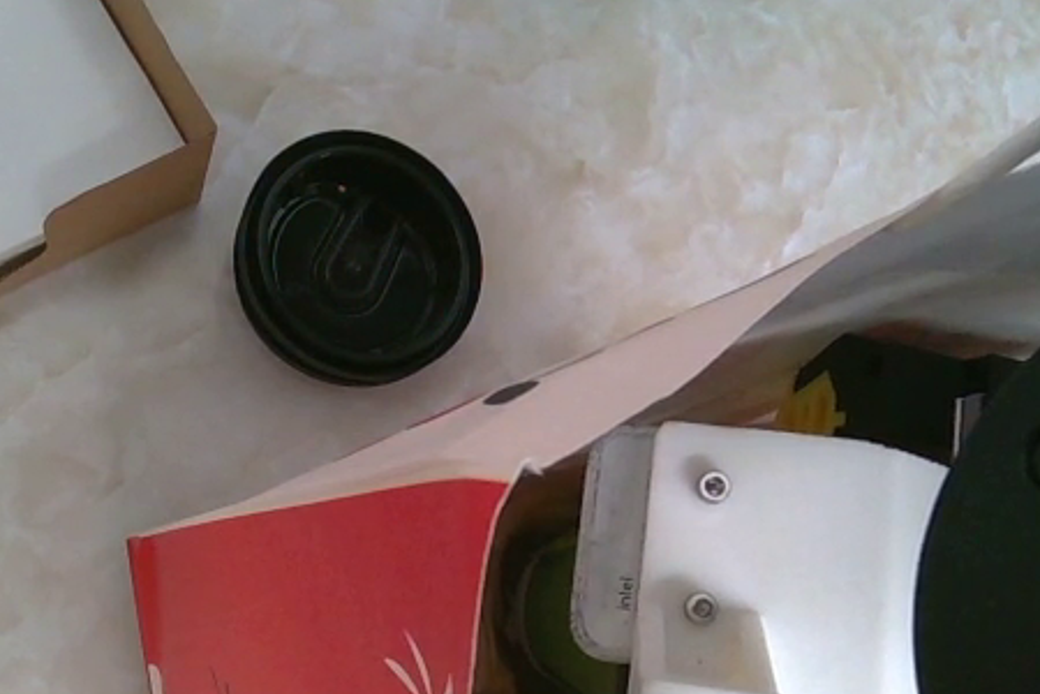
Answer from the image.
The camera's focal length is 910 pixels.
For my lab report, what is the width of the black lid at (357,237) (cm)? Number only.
9.1

